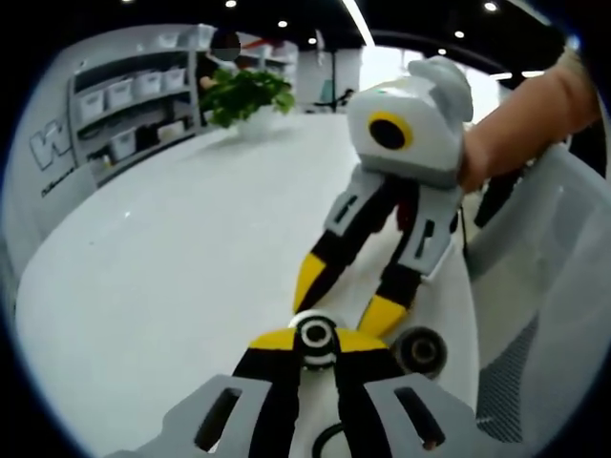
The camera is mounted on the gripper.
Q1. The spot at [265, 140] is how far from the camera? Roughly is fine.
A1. about 25 inches

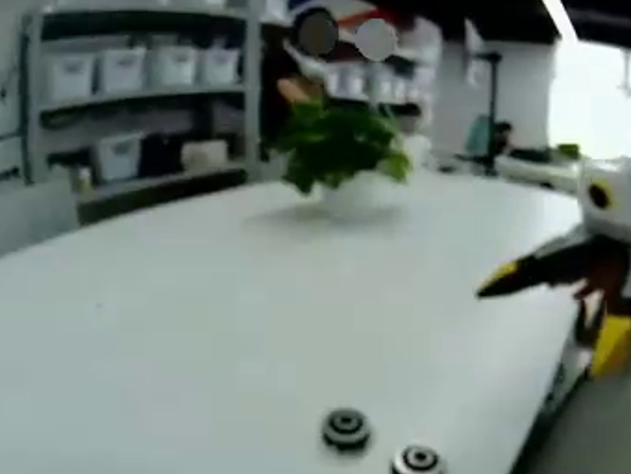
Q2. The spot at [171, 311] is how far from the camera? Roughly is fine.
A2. about 21 inches

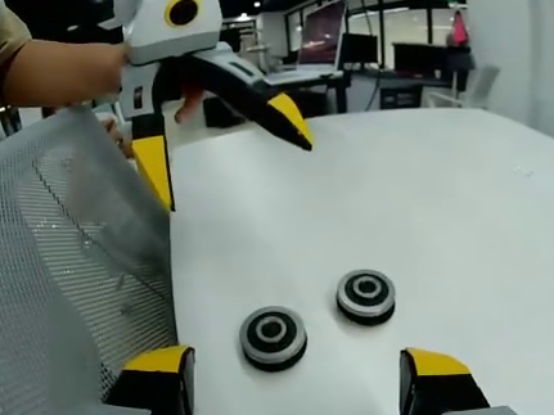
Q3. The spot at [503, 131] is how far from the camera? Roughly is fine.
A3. about 22 inches

